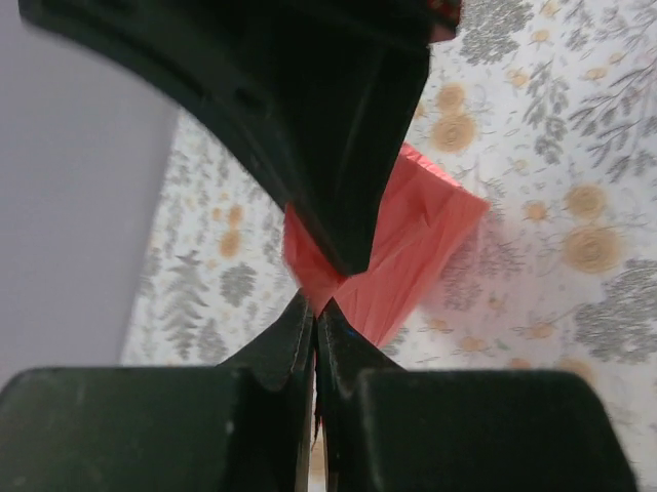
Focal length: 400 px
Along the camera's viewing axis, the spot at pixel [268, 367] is 78 mm out.
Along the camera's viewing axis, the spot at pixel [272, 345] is 90 mm out.
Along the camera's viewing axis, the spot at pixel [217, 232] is 569 mm out.
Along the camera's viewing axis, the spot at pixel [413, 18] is 111 mm out.
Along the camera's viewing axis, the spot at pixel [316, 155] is 117 mm out.
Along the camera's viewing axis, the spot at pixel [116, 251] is 622 mm out.
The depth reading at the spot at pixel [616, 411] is 298 mm.
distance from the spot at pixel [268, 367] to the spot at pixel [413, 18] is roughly 99 mm
